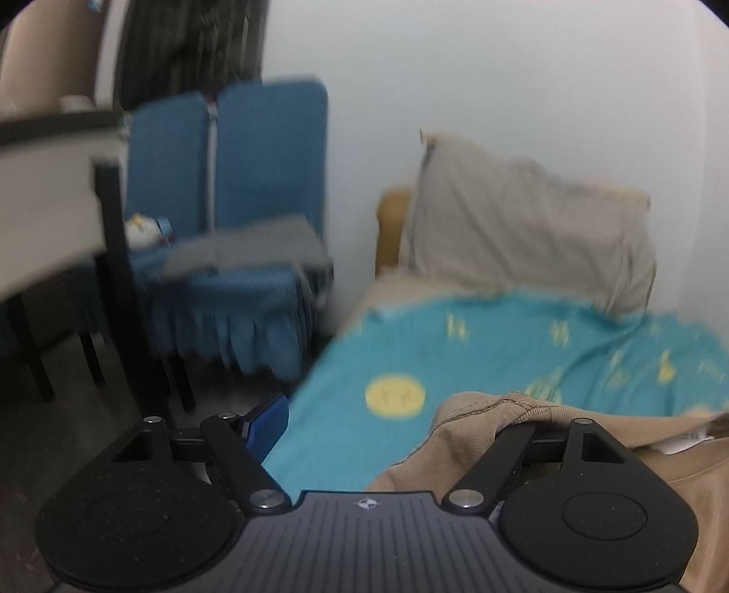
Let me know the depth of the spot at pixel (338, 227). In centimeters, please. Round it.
98 cm
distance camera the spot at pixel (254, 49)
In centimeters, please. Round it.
79 cm
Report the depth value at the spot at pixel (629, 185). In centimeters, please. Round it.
71 cm
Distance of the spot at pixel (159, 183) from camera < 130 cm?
yes
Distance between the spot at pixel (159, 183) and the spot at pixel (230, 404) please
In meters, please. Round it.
0.76 m
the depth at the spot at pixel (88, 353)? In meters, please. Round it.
0.87 m
